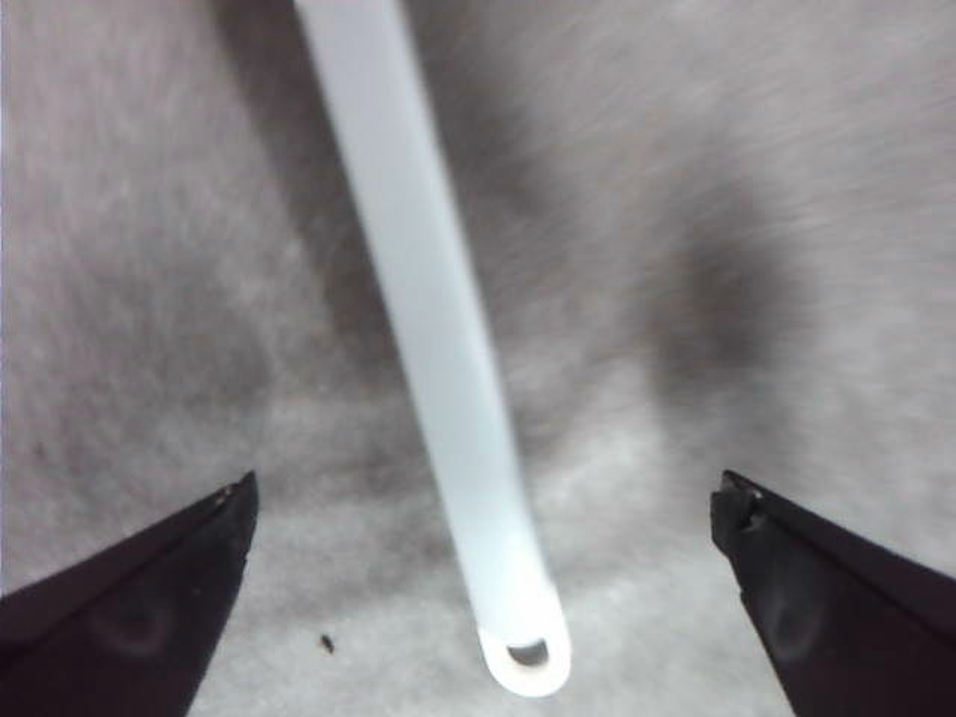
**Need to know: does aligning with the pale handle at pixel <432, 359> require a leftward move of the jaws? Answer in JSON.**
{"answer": true}

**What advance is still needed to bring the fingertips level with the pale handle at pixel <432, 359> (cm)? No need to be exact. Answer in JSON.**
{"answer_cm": 2}

